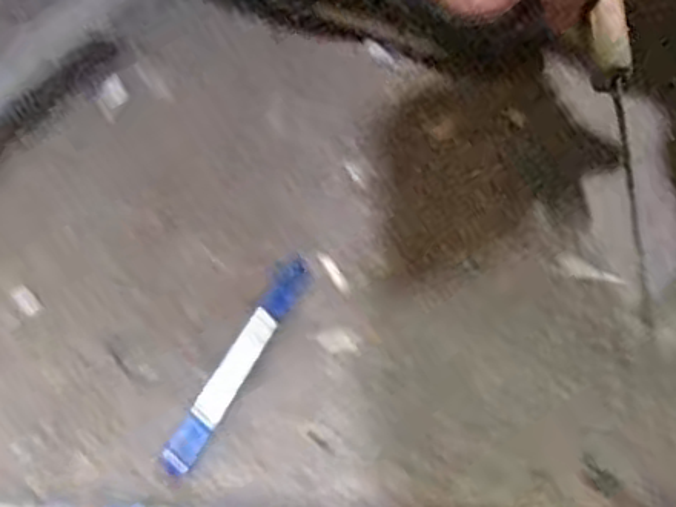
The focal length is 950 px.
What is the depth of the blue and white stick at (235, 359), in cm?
46.8
